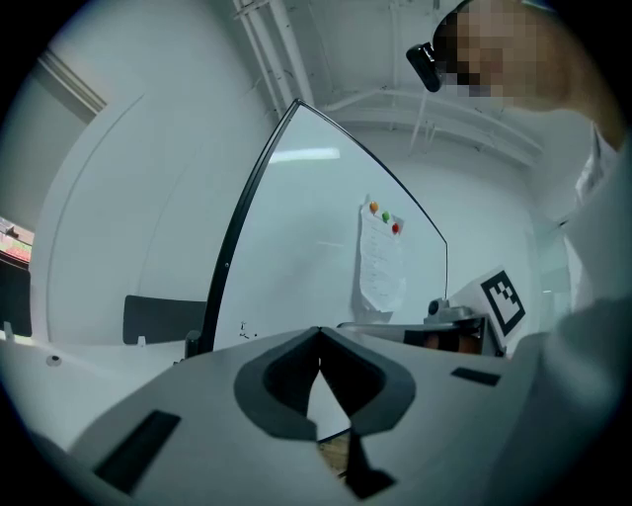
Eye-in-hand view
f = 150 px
1. The spot at (229, 216) is it farther from camera than the spot at (184, 321)?
yes
2. how far away is the spot at (282, 256) from the camera in this shot
Roughly is fine.
25 centimetres
3. As seen in the photo, which lies farther from the camera: the spot at (258, 172) or the spot at (320, 305)?
the spot at (320, 305)
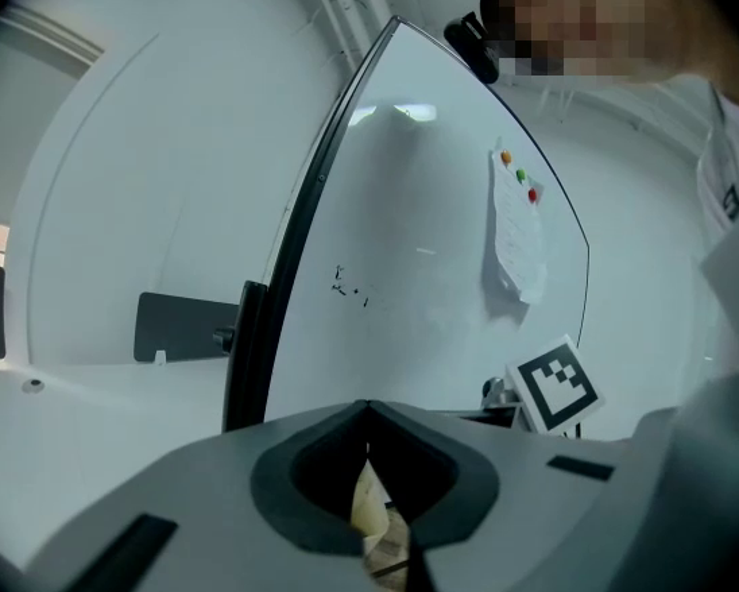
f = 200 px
4. The spot at (362, 339) is it farther from camera than the spot at (440, 185)?
no
5. how far away is the spot at (347, 184) from the camera in this shot
Roughly is fine.
20 centimetres
6. As seen in the photo, which lies farther from the camera: the spot at (417, 324) or the spot at (531, 340)?
the spot at (531, 340)
